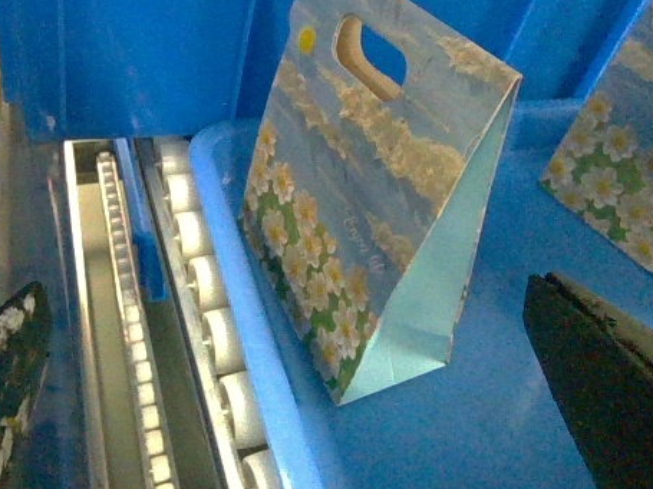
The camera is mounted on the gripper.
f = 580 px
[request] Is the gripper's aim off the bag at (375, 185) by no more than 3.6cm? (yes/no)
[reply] no
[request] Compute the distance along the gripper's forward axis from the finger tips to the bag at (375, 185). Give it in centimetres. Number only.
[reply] 10.4
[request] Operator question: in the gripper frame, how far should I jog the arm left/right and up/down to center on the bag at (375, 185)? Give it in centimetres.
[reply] 3.8 to the right, 4.2 down
